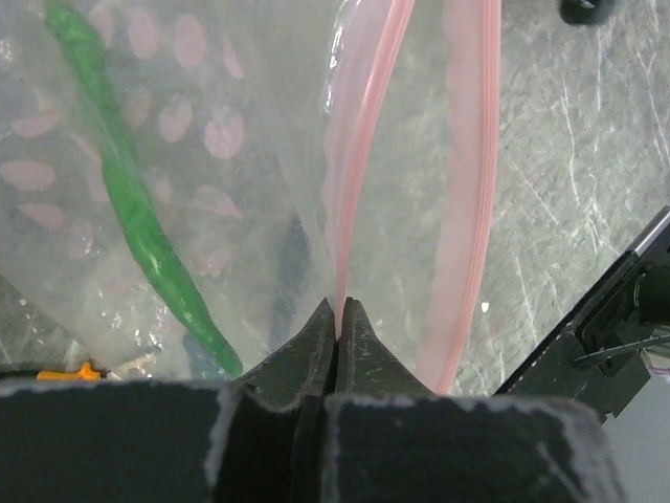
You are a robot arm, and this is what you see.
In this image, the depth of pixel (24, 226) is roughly 31.9 cm.
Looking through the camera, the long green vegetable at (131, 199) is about 33.7 cm away.
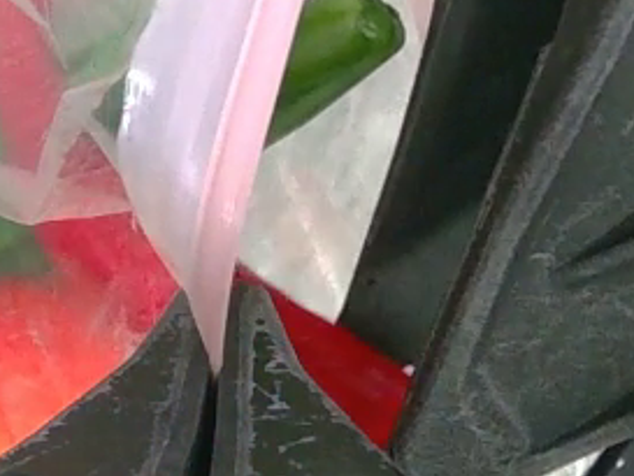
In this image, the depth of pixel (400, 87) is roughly 41.1 cm.
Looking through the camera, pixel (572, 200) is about 12.8 cm away.
